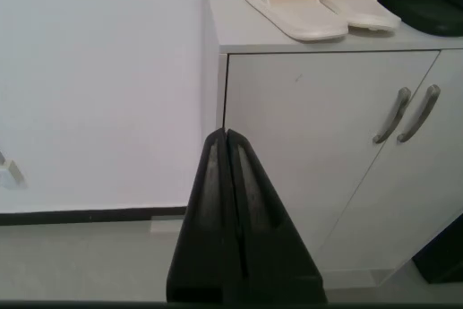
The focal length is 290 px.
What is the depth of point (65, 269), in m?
0.632
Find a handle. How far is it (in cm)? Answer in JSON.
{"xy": [432, 92], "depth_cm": 25.9}
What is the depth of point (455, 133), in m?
0.307
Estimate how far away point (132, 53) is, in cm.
43.2
